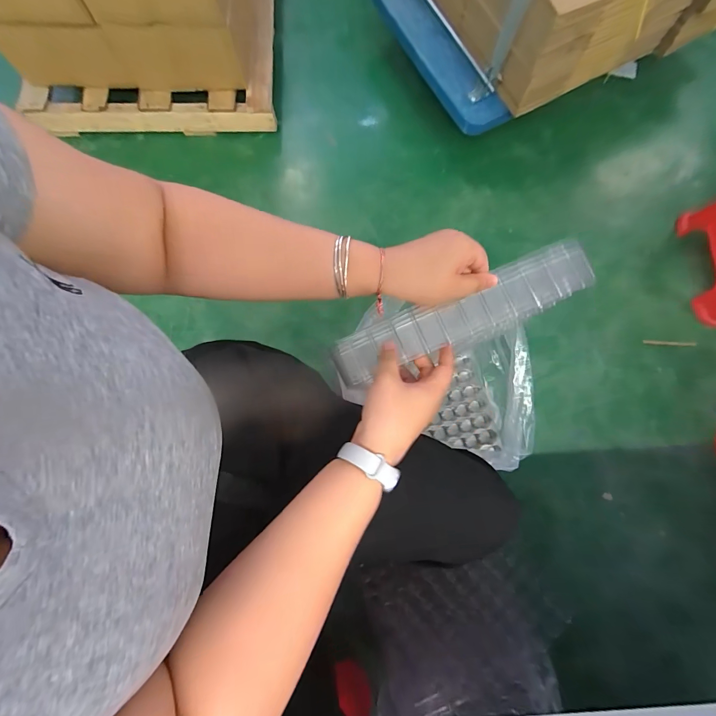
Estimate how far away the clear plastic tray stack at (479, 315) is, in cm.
38.6
